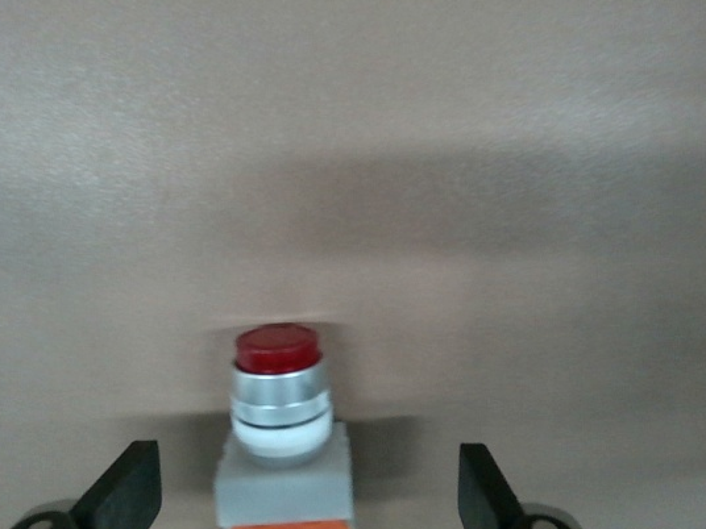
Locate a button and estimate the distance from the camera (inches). column 278, row 412, 5.4 inches
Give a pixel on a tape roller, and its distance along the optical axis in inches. Not in this picture.
